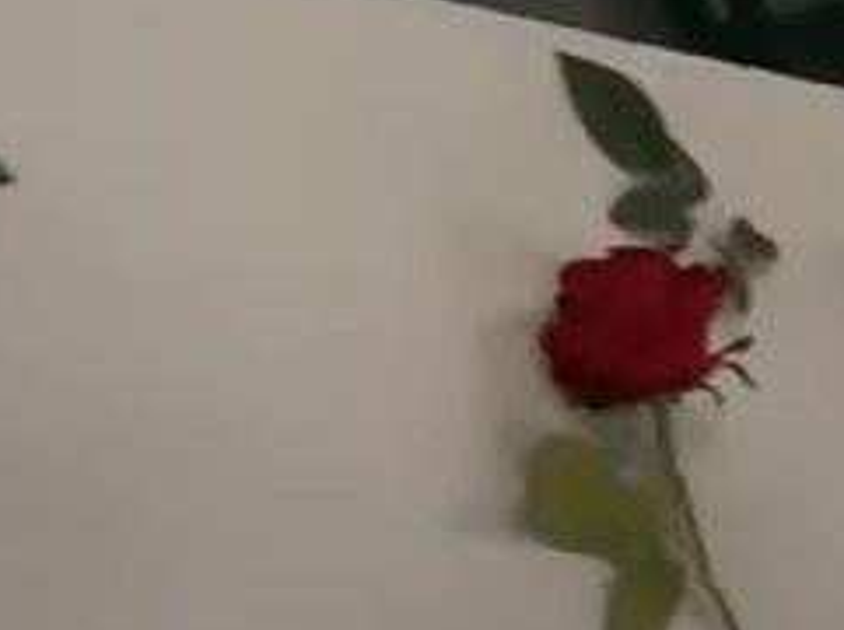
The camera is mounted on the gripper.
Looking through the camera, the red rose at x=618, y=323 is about 54.6 centimeters away.
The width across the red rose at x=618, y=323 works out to 7.5 centimeters.
